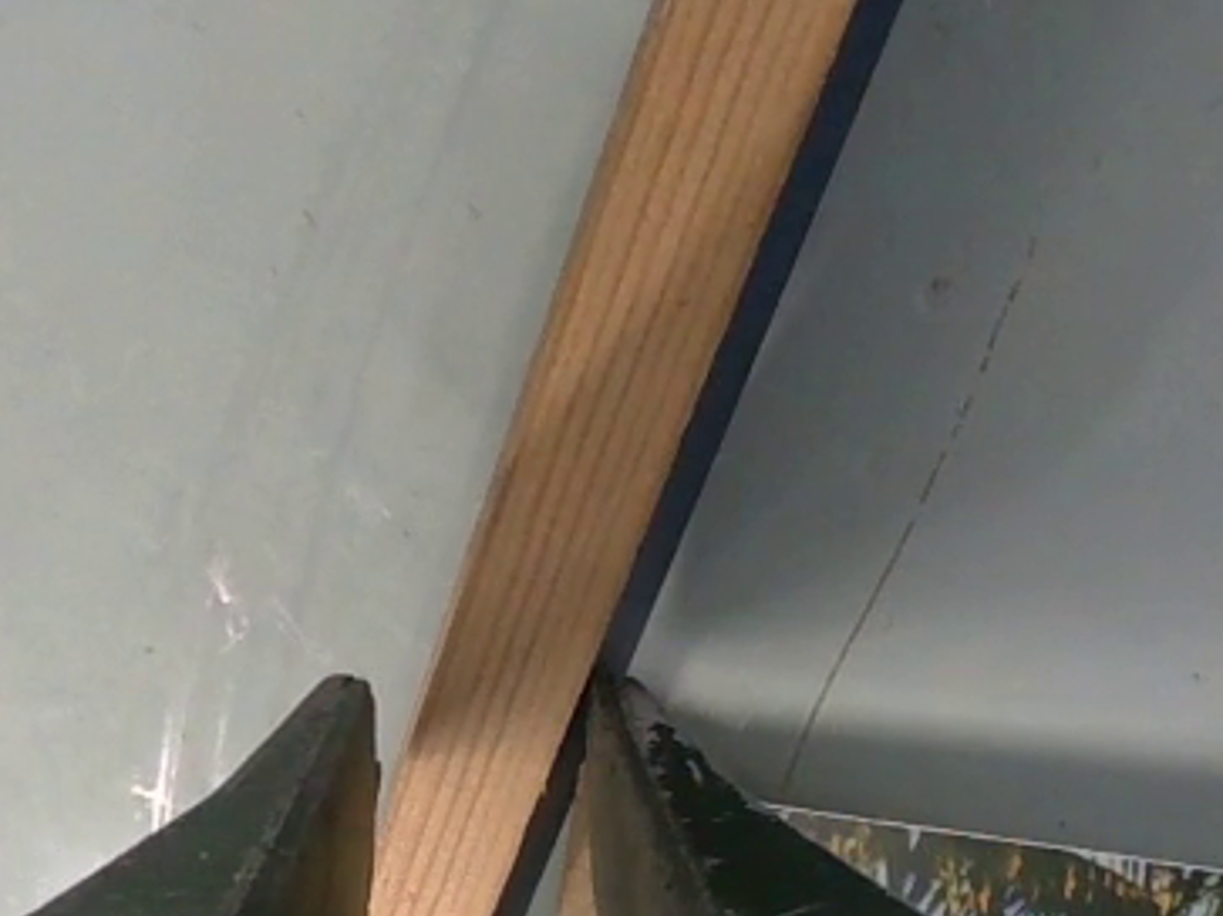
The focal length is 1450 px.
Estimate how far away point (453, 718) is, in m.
0.145
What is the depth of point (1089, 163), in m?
0.124
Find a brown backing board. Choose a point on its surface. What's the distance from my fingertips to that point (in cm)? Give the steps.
Where the fingertips would meet: at (478, 705), depth ≈ 14.9 cm
Brown backing board: at (675, 159), depth ≈ 12.1 cm
Ahead = object depth - fingertip depth = 12.1 - 14.9 = -2.8 cm
Right of the fingertips ≈ 1.7 cm
Down from the fingertips ≈ -4.9 cm
Straight-line distance = √(ahead² + right² + down²) = √((-2.8)² + 1.7² + (-4.9)²) = 5.9 cm
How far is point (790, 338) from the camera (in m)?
0.140
